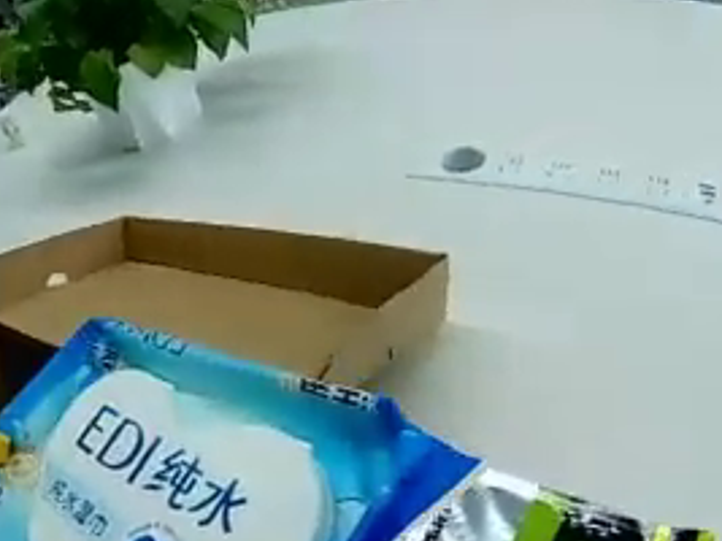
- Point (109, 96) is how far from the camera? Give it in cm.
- I'd say 57.9 cm.
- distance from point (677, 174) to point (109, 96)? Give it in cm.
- roughly 57.2 cm
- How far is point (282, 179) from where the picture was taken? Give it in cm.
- About 54.9 cm from the camera.
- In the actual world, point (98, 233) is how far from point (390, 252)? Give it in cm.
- My estimate is 26.0 cm.
